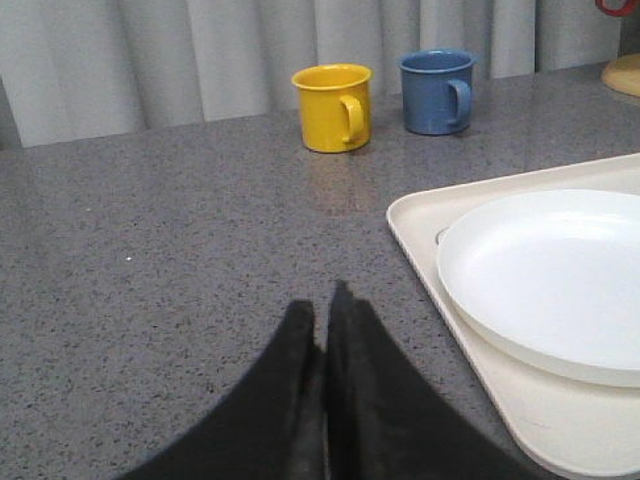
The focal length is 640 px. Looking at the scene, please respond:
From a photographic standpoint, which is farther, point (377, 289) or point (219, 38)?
point (219, 38)

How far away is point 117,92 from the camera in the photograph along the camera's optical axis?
2.318 feet

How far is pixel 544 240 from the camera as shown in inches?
17.54

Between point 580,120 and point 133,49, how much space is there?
0.48m

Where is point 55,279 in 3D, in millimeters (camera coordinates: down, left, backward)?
(28, 188, -468)

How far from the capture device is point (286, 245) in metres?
0.48

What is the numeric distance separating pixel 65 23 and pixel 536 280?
1.759 feet

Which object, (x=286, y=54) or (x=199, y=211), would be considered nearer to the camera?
(x=199, y=211)

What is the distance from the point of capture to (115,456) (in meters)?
0.32

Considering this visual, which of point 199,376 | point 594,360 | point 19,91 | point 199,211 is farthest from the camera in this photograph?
point 19,91

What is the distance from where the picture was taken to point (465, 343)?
34.6 cm

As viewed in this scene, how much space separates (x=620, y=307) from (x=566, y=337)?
0.144 ft

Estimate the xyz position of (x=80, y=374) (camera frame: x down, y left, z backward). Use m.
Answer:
(0.075, 0.135, -0.376)

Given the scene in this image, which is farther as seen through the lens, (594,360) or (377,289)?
(377,289)

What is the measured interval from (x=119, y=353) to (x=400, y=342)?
0.17 metres

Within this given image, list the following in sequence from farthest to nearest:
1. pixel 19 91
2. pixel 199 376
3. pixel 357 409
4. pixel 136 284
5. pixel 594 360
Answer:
pixel 19 91, pixel 136 284, pixel 199 376, pixel 594 360, pixel 357 409

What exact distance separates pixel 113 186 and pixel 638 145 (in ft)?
1.58

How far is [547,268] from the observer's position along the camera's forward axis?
41.5 cm

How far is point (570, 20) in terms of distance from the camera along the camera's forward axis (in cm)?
77.4

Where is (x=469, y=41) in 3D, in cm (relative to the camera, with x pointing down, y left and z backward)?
(-24.0, -18.0, -76.4)

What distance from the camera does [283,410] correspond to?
81 millimetres

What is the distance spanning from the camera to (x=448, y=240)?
430 mm

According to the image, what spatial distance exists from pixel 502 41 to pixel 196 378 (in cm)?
58.6
